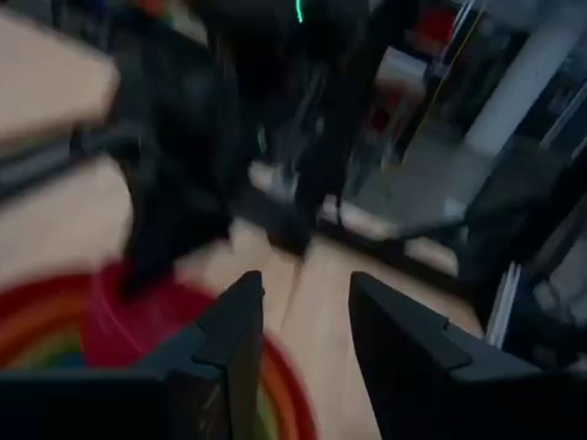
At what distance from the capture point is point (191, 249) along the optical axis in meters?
0.264

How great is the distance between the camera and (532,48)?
4.513 metres

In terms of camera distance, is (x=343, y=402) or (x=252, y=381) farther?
(x=343, y=402)

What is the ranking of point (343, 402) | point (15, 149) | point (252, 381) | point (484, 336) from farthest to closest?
point (484, 336)
point (15, 149)
point (343, 402)
point (252, 381)

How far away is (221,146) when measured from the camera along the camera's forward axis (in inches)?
9.67

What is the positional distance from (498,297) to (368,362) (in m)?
0.685

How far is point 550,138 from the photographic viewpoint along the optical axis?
488.2 centimetres

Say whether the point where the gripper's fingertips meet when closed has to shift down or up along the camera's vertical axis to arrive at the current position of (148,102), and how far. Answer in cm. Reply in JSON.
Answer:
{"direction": "up", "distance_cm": 8.6}

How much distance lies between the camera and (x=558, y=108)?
15.479 feet

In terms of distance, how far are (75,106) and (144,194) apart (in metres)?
0.570

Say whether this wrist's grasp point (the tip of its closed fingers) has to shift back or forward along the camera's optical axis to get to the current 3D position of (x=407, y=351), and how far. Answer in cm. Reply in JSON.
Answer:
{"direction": "back", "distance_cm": 3.7}

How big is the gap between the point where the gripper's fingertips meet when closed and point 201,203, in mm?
156

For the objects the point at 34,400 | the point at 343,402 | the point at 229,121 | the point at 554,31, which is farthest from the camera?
the point at 554,31

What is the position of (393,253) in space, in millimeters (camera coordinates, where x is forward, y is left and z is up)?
(734, -182, -62)

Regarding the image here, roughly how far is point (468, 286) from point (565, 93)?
504.8 centimetres

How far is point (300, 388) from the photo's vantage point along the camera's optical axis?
0.300 meters

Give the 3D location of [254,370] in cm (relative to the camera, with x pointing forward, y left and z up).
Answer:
(8.4, 0.8, -3.2)

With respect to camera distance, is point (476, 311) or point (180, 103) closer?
point (180, 103)

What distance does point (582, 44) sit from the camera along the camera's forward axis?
443.3cm

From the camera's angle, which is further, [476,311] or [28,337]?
[476,311]

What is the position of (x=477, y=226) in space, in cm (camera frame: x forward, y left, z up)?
(66.0, -30.1, -1.1)

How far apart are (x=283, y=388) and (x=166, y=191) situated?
17.3cm

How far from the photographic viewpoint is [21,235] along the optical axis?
449 mm

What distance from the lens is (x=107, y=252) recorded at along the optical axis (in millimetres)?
480

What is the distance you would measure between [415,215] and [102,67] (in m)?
2.725

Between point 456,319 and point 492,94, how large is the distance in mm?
4874

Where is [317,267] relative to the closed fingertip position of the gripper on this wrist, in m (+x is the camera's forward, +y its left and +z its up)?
(0.526, -0.032, -0.055)
